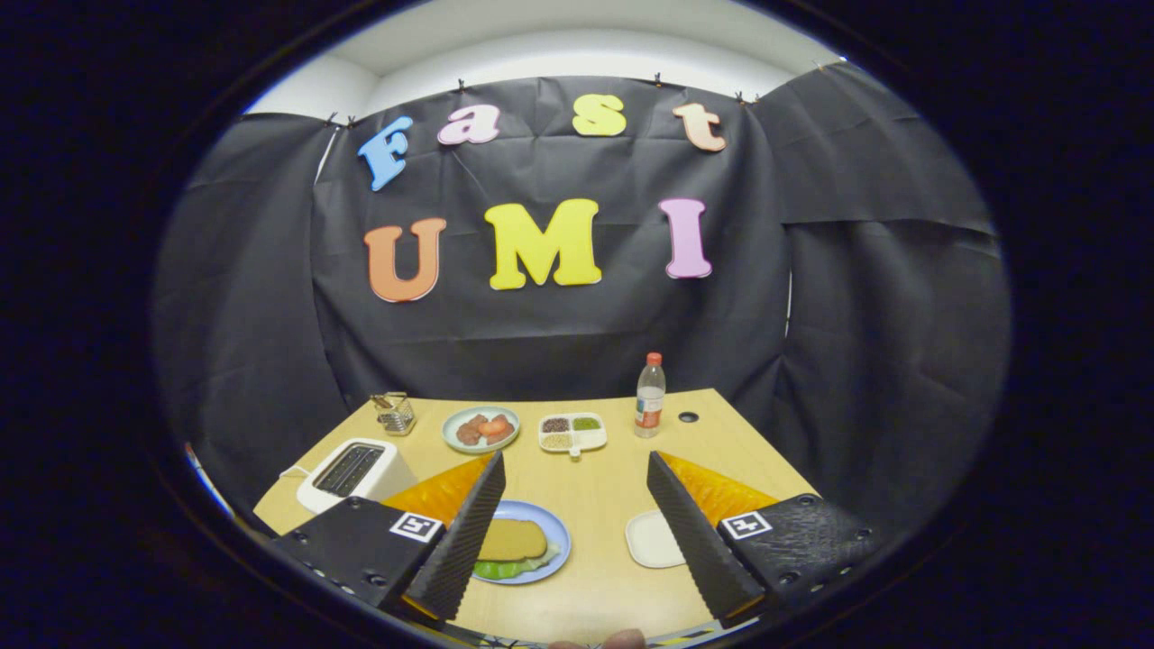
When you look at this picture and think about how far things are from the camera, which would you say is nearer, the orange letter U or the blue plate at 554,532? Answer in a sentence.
The nearer to the camera, of the orange letter U and the blue plate at 554,532, is the blue plate.
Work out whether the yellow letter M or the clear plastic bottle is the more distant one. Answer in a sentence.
Between the yellow letter M and the clear plastic bottle, the more distant from the lens is the yellow letter M.
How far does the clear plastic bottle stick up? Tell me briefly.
The clear plastic bottle stands 21.2 cm high.
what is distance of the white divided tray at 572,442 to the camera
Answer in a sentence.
In camera coordinates, the white divided tray at 572,442 has a depth of 60.4 cm.
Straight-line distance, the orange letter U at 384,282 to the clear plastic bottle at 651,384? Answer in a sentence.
distance from the orange letter U at 384,282 to the clear plastic bottle at 651,384 is roughly 91.3 cm
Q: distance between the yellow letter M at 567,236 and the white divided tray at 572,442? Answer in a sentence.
The distance from the yellow letter M at 567,236 to the white divided tray at 572,442 is 66.5 cm.
